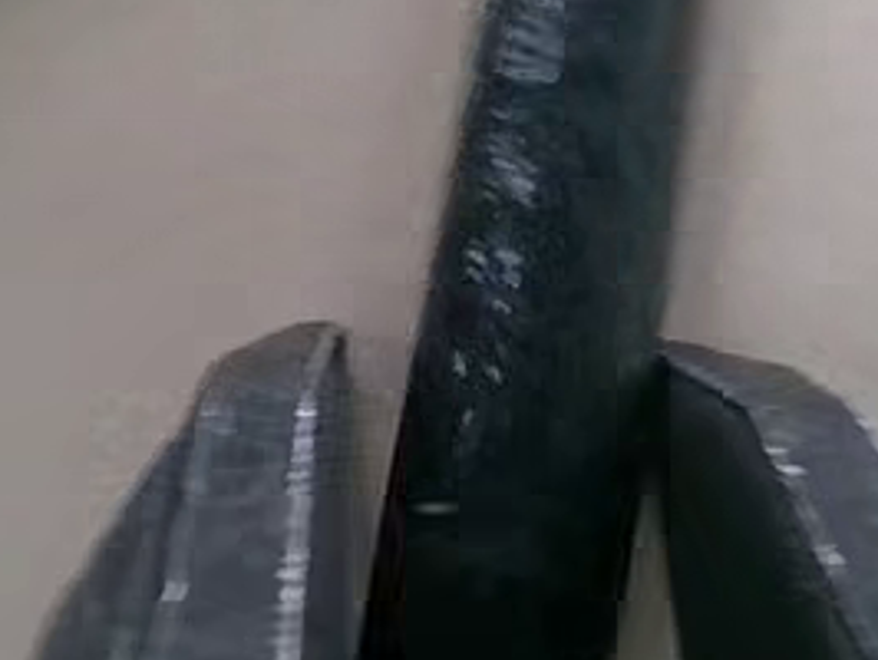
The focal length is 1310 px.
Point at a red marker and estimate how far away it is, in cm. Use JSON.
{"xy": [552, 163], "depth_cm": 9.2}
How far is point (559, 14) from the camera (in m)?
0.095
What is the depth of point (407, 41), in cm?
11.0
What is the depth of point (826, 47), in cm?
10.7
